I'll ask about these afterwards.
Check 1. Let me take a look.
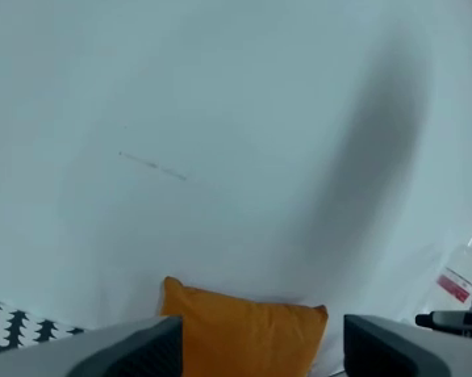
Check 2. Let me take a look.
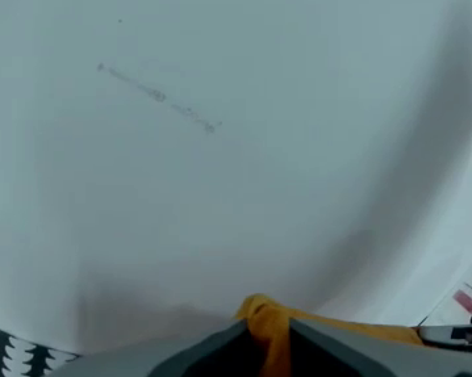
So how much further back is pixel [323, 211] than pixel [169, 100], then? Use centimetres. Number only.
7.0
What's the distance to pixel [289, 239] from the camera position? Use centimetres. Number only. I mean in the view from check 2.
21.3
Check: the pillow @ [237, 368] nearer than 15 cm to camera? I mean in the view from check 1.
No.
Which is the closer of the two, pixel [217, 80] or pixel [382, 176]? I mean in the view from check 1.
pixel [217, 80]
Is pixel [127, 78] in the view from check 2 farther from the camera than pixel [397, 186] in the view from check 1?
No.
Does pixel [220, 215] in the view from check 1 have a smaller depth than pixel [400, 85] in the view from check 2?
No.
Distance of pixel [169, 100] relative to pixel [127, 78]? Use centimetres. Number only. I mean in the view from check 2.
3.4
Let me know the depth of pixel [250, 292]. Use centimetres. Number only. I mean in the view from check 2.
22.6
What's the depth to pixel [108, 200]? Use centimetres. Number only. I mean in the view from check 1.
26.2
